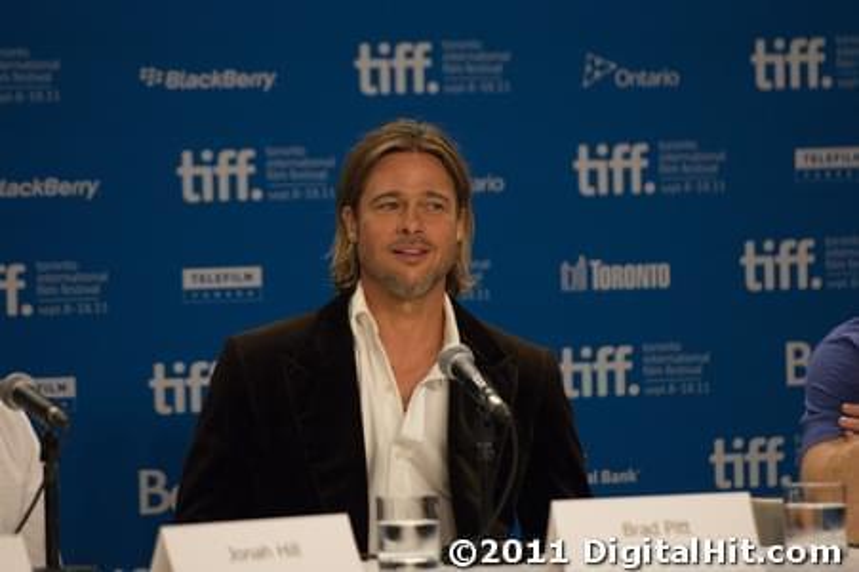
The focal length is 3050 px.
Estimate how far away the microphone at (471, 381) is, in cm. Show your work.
Edges: (443, 349), (511, 416)
True size across the line of sight ≈ 17.6 cm
Apparent size = √((511 − 443)² + (416 − 349)²) = 95 px
Depth = focal length × true size ÷ apparent size = 3050 × 17.6 ÷ 95 = 565.1 cm
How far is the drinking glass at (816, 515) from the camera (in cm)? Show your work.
Edges: (816, 482), (816, 546)
True size across the line of sight ≈ 10.0 cm
Apparent size = 546 − 482 = 64 px
Depth = focal length × true size ÷ apparent size = 3050 × 10.0 ÷ 64 = 476.6 cm
